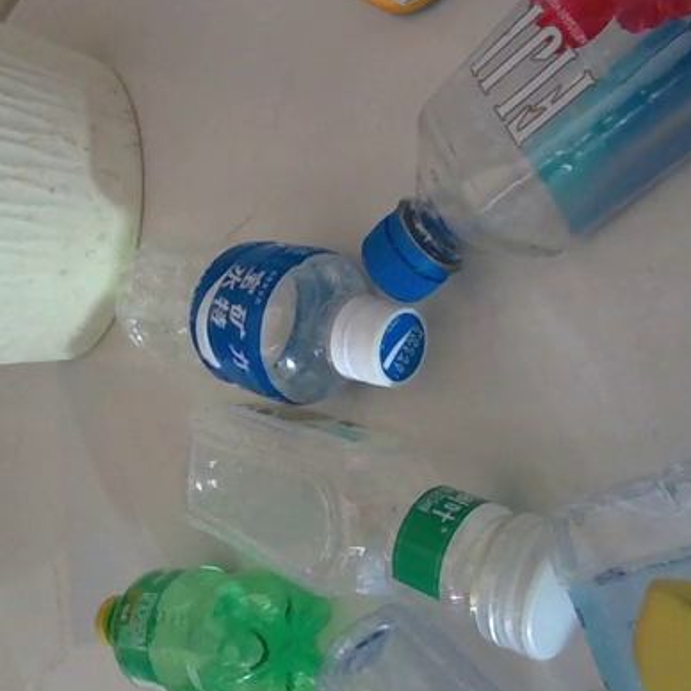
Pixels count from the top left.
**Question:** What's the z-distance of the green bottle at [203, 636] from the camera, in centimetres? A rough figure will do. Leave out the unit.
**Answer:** 30

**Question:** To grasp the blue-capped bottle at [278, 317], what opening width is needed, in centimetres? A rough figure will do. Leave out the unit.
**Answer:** 6

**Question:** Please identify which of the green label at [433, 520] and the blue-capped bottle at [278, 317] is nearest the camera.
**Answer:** green label

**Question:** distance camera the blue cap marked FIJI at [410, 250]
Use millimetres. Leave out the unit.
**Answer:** 230

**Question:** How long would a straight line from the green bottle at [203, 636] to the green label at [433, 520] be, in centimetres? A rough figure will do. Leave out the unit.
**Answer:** 13

